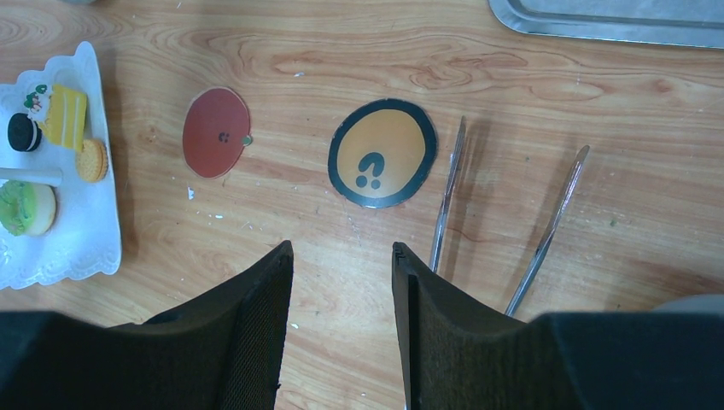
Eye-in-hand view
How far does pixel (201,24) lie from the point of view of this shot in centimeters? Answer: About 35.8 cm.
Camera distance of pixel (335,387) in centimeters? Answer: 30.6 cm from the camera.
What's the distance to pixel (294,138) from the camera position in centimeters? Answer: 32.0 cm, roughly.
Which is further into the scene, pixel (65,125) or pixel (340,61)? Answer: Pixel (65,125).
How far is pixel (285,145) from where the picture was taken in centimeters? Answer: The depth is 32.3 cm.
How far does pixel (454,67) lie from the point of view of this shot in centimeters? Answer: Looks like 27.1 cm.
